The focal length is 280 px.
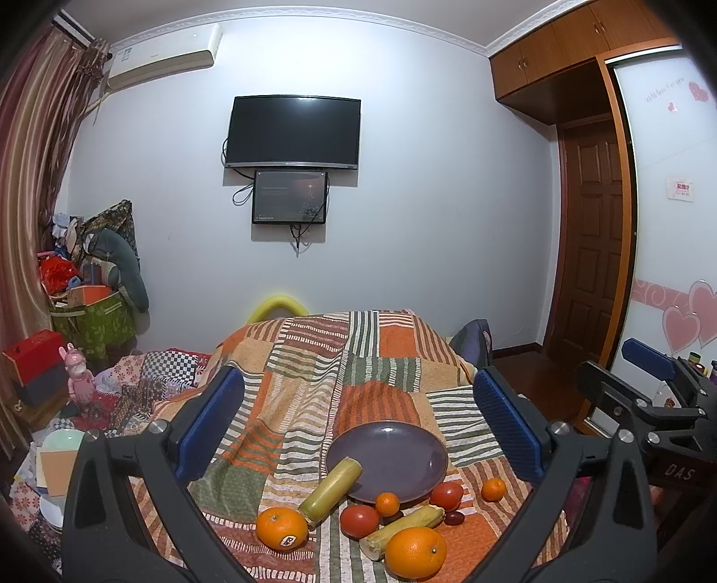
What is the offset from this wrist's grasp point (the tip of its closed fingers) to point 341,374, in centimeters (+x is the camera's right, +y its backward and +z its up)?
(-4.3, -51.2, -17.1)

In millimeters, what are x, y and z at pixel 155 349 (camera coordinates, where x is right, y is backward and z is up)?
(-1319, -1397, -389)

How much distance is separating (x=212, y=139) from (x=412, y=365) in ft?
5.03

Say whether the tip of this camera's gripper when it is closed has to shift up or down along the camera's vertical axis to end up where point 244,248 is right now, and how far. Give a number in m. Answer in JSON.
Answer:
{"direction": "up", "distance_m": 0.261}

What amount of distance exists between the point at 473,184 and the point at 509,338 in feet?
4.12

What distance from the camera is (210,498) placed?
0.25 metres

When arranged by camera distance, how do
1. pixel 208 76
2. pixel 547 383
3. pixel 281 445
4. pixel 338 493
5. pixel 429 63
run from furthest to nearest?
pixel 547 383
pixel 429 63
pixel 208 76
pixel 281 445
pixel 338 493

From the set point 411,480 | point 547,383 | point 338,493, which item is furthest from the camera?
point 547,383

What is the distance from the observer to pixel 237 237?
140.1cm

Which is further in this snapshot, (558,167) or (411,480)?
(558,167)

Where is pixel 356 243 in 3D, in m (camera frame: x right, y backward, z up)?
(-0.013, -1.559, 0.258)

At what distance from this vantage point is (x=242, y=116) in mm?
1187

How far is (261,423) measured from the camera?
0.44 metres

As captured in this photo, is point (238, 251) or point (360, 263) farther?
point (360, 263)

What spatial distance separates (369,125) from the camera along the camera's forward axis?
1418 mm

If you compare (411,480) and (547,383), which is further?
(547,383)

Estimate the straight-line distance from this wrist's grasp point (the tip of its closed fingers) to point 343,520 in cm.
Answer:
26.5

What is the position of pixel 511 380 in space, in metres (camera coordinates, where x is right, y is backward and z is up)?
(1.089, -1.669, -0.655)

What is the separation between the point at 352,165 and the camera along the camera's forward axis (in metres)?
1.39

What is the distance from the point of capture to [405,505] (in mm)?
294

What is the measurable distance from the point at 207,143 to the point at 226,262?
712 mm

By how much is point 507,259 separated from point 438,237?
0.63 metres

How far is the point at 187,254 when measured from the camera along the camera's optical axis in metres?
1.35

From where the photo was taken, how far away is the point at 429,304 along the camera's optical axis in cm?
174.3

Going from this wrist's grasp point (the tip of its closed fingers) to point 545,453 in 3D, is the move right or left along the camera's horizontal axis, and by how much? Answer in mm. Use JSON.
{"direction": "right", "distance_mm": 54}

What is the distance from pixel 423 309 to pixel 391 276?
32.0cm

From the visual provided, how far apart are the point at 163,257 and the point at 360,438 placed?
1.51m
